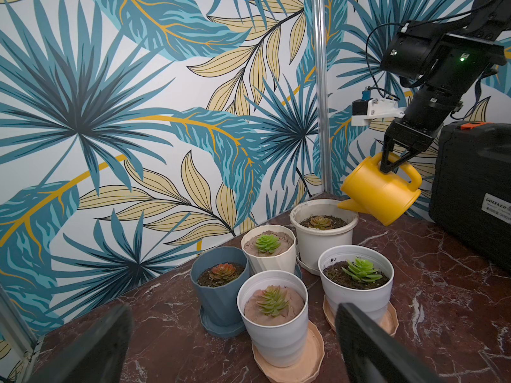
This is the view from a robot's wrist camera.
| fingertips → the blue pot at column 219, row 298 (mm) | 380 |
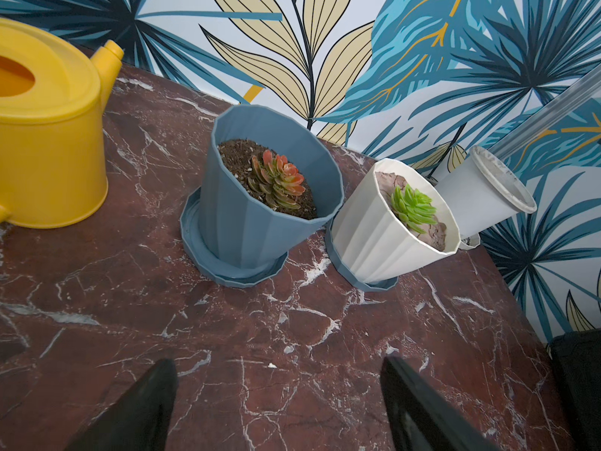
| fingertips → the succulent at column 275, row 179 (mm) | 174 |
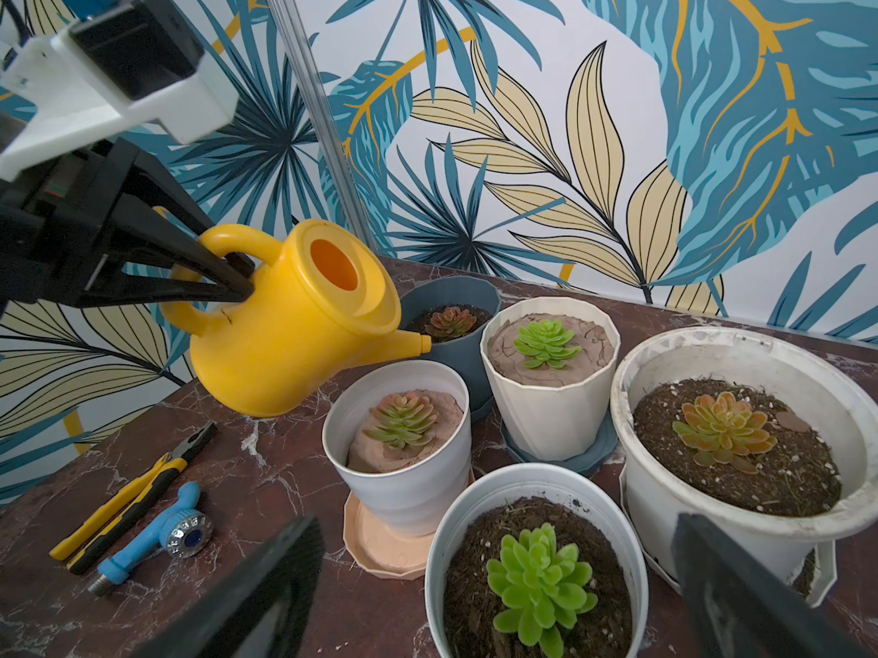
| fingertips → the yellow watering can at column 314, row 324 (mm) | 194 |
